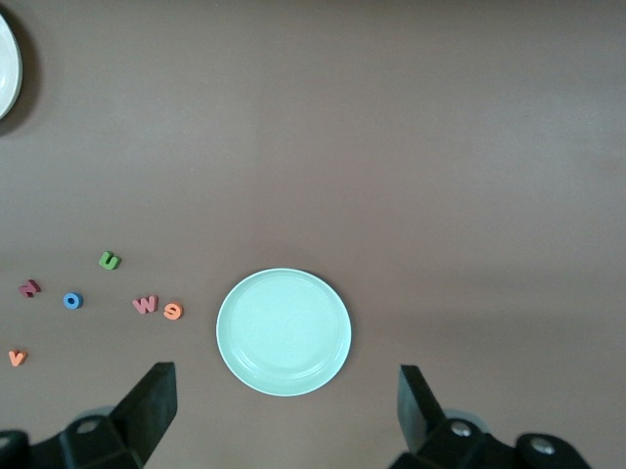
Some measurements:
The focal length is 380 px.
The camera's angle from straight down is 8 deg.
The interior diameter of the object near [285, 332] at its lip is 7.3 inches.
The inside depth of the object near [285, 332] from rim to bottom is 0.7 inches.
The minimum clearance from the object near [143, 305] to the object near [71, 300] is 3.2 inches.
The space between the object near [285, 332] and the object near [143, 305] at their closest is 3.9 inches.
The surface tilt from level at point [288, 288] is 5 deg.
